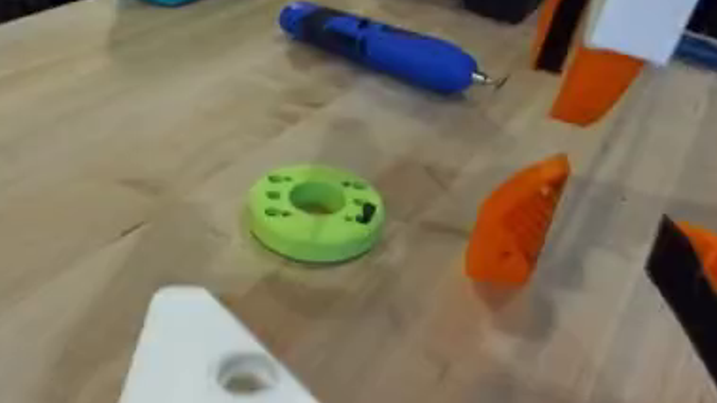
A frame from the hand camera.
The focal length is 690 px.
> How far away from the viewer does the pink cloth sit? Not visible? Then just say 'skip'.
skip
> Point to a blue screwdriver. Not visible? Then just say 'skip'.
(379, 44)
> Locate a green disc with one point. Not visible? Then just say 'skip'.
(316, 212)
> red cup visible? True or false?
False.
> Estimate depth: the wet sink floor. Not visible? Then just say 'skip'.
skip
